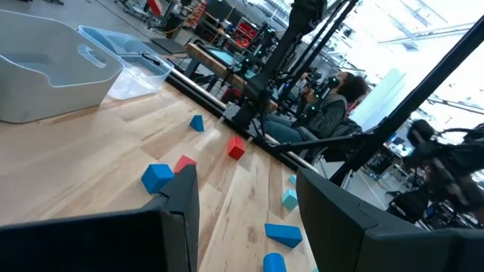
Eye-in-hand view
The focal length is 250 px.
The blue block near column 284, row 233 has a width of 32 millimeters.
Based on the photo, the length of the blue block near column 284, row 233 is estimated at 67 millimeters.
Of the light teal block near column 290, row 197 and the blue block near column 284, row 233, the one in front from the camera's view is the blue block.
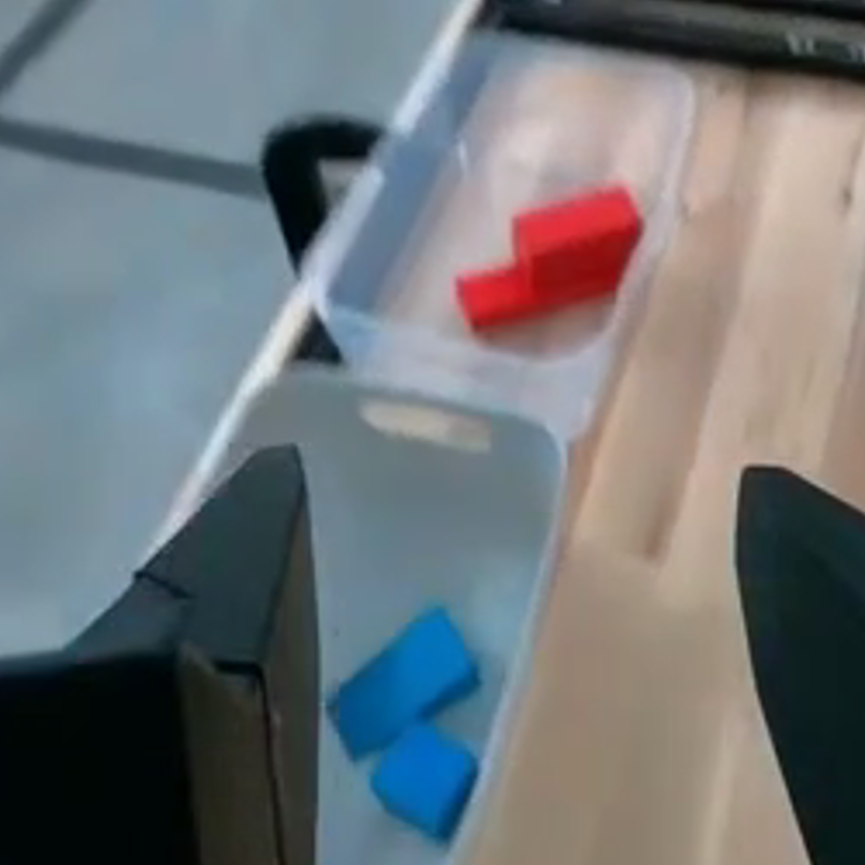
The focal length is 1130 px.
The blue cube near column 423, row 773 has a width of 33 millimeters.
